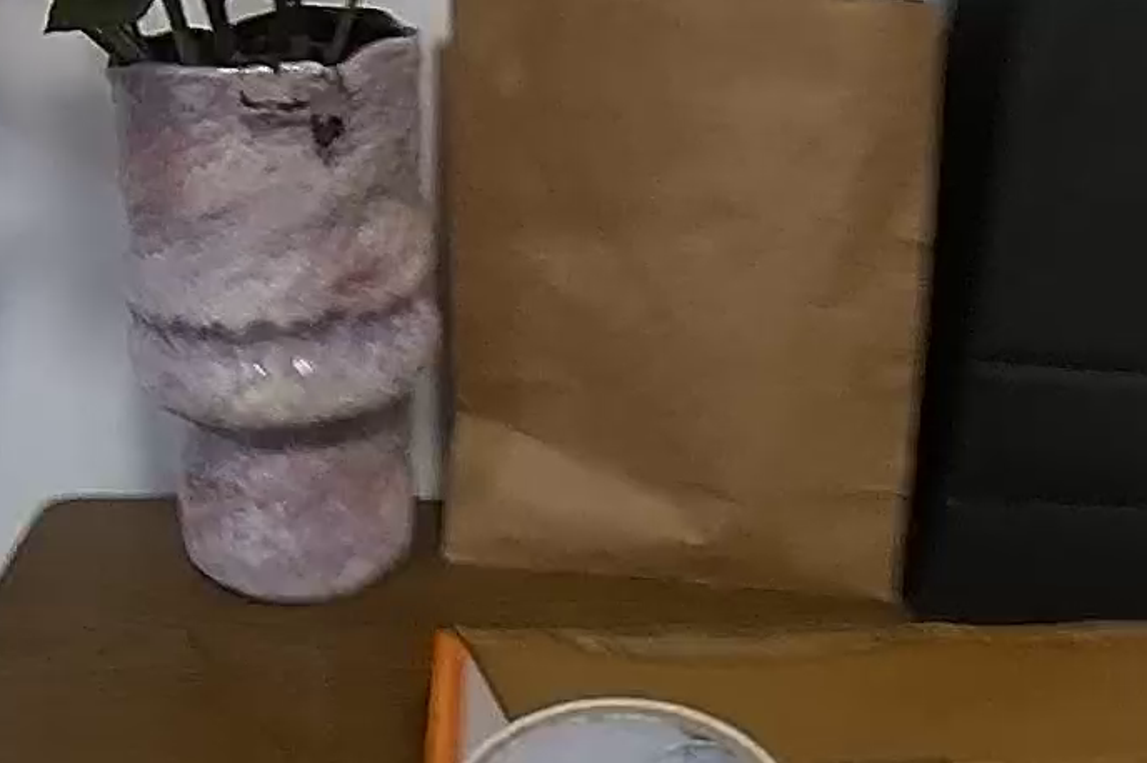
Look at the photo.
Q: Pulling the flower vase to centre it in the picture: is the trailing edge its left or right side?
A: left
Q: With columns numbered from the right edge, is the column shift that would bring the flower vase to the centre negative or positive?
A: negative
